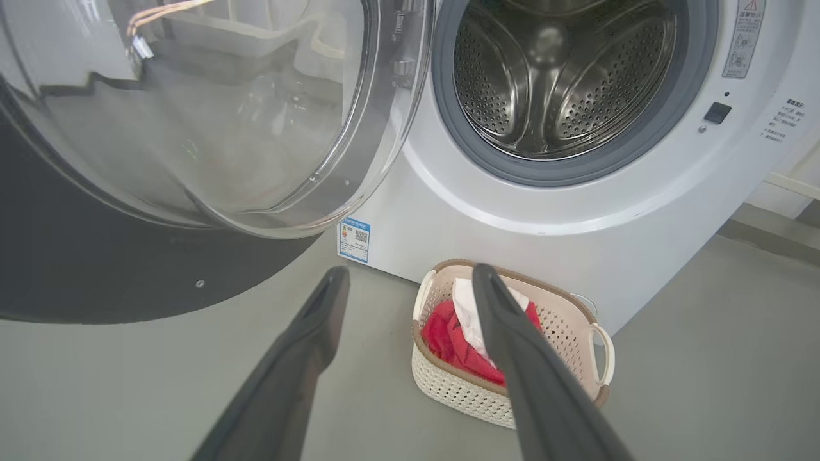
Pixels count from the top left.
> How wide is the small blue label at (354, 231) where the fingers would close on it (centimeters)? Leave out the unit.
6.7
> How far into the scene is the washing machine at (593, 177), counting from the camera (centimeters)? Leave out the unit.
45.0
